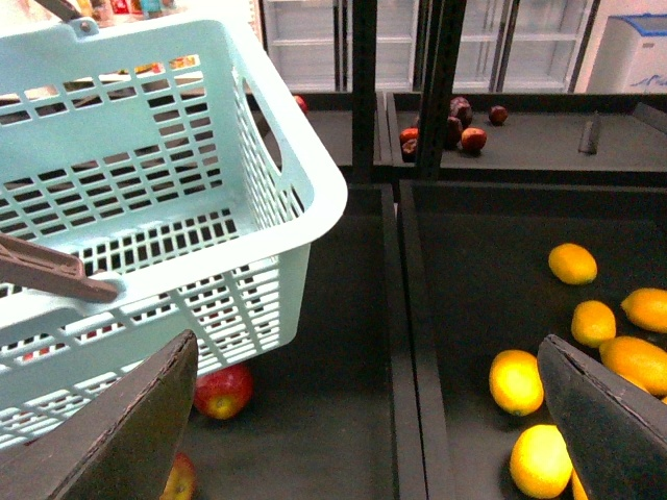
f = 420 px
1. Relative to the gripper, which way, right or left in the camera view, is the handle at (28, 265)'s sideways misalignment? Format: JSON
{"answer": "left"}
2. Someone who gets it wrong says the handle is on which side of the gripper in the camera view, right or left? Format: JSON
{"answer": "right"}
